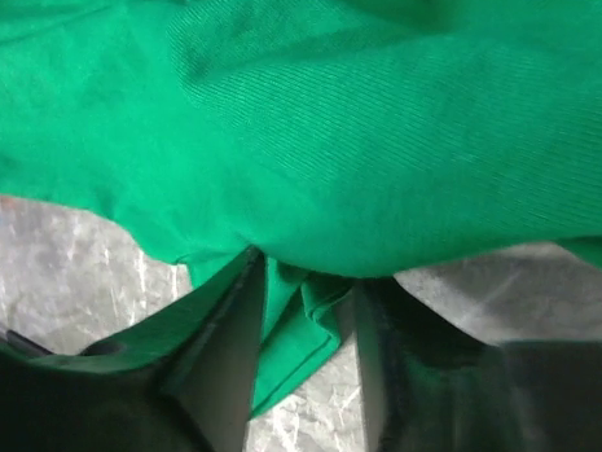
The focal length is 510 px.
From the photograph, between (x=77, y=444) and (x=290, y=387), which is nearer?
(x=77, y=444)

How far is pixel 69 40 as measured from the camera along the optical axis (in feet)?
0.631

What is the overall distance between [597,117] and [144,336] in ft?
0.252

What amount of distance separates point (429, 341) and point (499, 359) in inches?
1.91

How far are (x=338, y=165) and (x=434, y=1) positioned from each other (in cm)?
5.1

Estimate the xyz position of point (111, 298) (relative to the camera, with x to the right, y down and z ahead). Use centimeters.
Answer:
(-11.2, 4.3, 31.1)

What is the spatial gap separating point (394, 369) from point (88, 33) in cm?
17.3

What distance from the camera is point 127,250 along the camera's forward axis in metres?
0.278

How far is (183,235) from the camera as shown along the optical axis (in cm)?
19.8

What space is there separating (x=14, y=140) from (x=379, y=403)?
228 mm

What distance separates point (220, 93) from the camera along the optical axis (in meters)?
0.099

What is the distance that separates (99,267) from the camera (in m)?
0.309

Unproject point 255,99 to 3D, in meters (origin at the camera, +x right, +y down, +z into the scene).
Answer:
(-0.008, -0.024, 0.095)

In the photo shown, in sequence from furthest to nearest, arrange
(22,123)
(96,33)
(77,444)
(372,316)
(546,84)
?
(22,123), (96,33), (372,316), (546,84), (77,444)

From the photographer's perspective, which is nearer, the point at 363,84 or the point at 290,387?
the point at 363,84

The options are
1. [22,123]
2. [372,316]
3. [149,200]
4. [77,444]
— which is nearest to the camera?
[77,444]

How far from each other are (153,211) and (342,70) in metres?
0.141

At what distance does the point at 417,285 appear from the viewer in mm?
155

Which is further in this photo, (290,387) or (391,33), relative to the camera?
(290,387)

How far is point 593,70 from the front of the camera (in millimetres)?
70

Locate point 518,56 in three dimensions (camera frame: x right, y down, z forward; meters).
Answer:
(0.034, -0.026, 0.076)

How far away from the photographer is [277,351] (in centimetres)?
20.0

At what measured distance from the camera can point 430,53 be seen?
82mm
